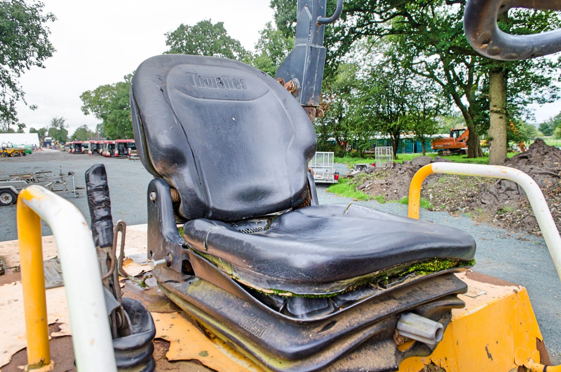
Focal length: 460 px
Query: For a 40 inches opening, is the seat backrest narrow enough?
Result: yes
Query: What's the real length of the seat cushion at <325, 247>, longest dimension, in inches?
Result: 17.4
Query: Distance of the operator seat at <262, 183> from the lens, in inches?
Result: 42.8
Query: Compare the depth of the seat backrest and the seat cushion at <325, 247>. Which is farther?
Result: seat backrest
